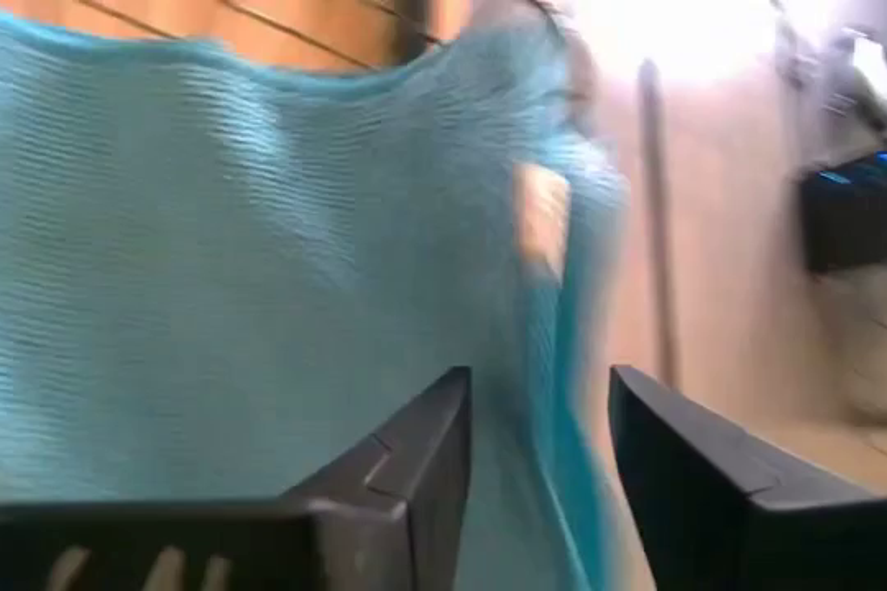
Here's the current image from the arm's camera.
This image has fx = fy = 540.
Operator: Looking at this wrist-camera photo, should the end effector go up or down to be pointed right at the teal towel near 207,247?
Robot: Up.
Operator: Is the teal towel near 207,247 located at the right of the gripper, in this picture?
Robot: No.
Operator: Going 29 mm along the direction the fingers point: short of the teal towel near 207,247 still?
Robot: Yes.
